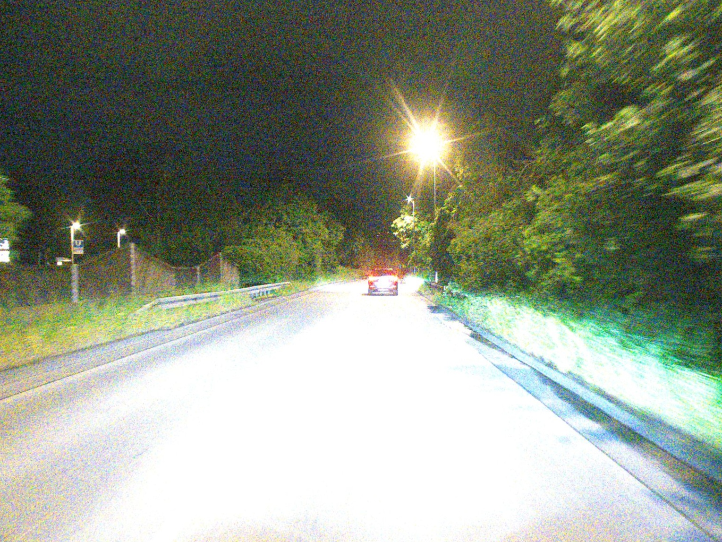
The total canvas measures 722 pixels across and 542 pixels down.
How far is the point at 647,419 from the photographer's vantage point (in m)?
7.30

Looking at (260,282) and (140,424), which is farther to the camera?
(260,282)

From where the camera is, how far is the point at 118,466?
6.20 meters

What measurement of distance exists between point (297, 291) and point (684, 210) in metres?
40.5

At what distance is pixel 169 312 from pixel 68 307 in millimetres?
3368

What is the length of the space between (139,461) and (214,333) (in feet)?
42.0

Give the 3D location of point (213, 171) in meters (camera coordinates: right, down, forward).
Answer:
(-9.68, -6.20, 50.50)

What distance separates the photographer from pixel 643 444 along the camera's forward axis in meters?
6.73

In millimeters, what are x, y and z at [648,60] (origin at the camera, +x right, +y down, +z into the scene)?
(3026, -2117, 7907)

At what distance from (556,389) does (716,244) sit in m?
4.58

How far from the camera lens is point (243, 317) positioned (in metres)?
24.9

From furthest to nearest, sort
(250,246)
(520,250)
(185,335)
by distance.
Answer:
1. (250,246)
2. (185,335)
3. (520,250)

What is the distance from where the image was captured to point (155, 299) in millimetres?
20006

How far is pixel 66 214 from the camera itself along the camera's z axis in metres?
69.3

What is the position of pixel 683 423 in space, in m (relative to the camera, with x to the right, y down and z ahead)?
(2.88, 1.30, 6.71)

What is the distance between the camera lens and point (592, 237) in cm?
892

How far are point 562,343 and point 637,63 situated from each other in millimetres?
4060

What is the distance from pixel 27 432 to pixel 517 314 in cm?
1018

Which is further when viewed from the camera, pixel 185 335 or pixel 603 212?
pixel 185 335

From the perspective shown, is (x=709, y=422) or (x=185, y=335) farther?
(x=185, y=335)

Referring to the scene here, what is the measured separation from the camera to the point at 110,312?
16.7m

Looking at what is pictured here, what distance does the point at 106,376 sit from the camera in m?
11.4

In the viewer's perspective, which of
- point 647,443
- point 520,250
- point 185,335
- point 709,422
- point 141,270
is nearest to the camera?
point 709,422
